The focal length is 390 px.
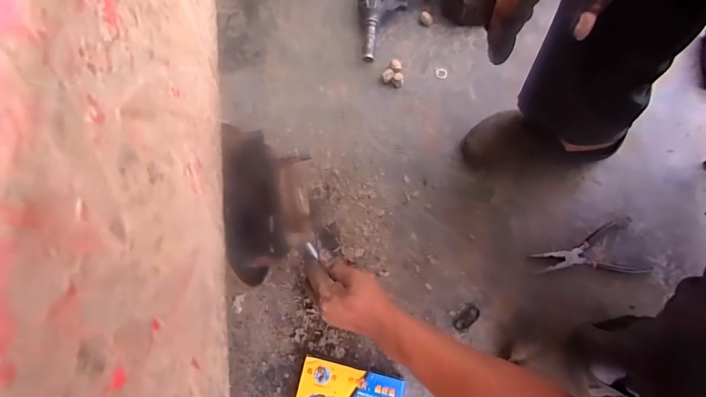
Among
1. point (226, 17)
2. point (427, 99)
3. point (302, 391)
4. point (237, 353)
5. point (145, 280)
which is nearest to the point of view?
point (145, 280)

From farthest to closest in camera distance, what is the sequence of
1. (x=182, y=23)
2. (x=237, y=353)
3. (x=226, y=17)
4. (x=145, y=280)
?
(x=226, y=17) > (x=237, y=353) > (x=182, y=23) > (x=145, y=280)

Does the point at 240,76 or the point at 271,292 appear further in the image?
the point at 240,76

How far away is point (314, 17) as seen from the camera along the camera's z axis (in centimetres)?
77.3

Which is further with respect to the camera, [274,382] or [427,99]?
[427,99]

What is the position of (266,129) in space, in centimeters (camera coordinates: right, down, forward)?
(-16.5, -13.1, 73.4)

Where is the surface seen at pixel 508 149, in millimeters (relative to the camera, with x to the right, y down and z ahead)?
(269, -85, 670)

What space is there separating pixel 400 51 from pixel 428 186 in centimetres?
28.3

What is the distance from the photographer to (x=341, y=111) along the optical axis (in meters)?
0.733

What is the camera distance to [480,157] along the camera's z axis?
2.225 feet

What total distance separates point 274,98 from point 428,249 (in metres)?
0.408

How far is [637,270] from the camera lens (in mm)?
618

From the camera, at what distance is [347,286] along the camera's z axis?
1.639 ft

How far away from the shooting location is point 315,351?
2.007 ft

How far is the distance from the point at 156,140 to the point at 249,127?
2.287 ft

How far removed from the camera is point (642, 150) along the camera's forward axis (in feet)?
2.206

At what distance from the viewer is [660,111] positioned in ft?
2.283

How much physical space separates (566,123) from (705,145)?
30.9cm

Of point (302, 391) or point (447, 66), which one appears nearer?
point (302, 391)

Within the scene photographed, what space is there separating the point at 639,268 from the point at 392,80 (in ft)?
1.719

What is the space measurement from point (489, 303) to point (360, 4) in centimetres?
59.4

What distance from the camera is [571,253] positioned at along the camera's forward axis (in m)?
0.624

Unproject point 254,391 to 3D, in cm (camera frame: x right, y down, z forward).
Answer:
(-15.5, 30.3, 60.6)
